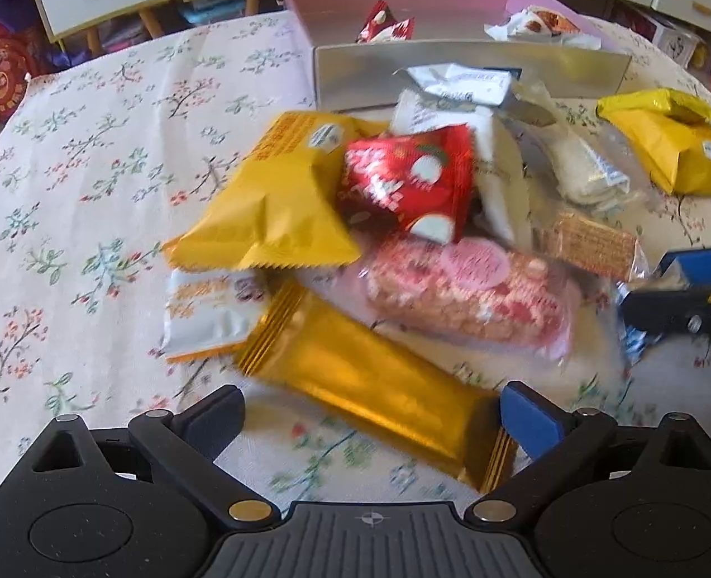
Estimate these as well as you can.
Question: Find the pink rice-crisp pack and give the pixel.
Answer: (468, 294)

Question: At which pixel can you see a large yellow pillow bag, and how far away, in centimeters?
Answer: (267, 205), 15.2 cm

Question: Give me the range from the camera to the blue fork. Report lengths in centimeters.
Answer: I can't see the blue fork here.

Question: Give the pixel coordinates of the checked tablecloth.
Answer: I can't find the checked tablecloth in this picture.

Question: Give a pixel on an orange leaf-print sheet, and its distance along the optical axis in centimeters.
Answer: This image doesn't seem to have an orange leaf-print sheet in it.

